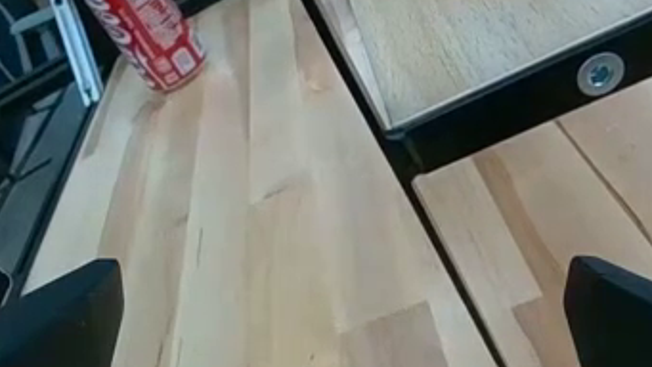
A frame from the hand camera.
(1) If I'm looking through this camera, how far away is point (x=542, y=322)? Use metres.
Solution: That's 0.245 metres.
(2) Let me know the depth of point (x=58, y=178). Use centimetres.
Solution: The depth is 62.1 centimetres.
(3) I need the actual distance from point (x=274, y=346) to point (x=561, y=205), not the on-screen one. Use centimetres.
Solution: roughly 14.8 centimetres
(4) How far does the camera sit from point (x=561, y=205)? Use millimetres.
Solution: 282 millimetres from the camera.
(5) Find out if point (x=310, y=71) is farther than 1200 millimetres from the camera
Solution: no
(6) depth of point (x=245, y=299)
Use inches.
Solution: Point (x=245, y=299) sits about 13.1 inches away.
